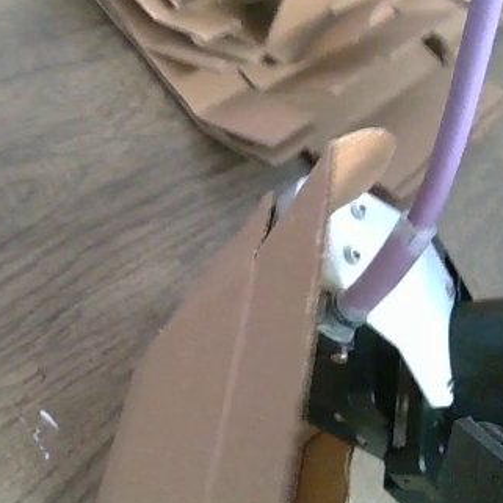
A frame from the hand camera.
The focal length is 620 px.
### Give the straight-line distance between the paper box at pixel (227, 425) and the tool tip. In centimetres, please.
About 6.0 centimetres from the paper box at pixel (227, 425).

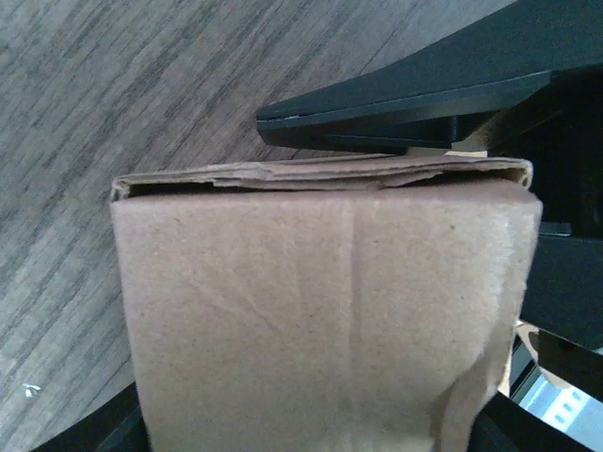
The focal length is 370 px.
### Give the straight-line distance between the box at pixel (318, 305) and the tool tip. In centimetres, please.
About 4.6 centimetres from the box at pixel (318, 305).

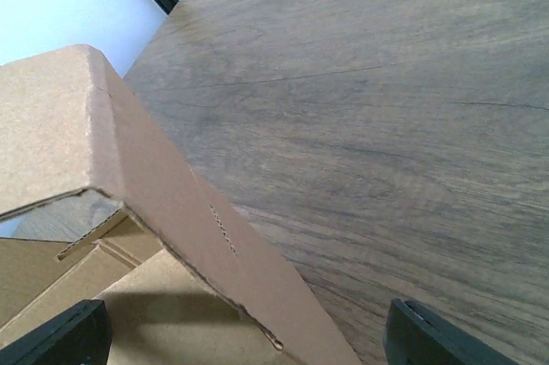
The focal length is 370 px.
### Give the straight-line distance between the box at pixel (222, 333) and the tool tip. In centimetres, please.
About 0.7 centimetres from the box at pixel (222, 333).

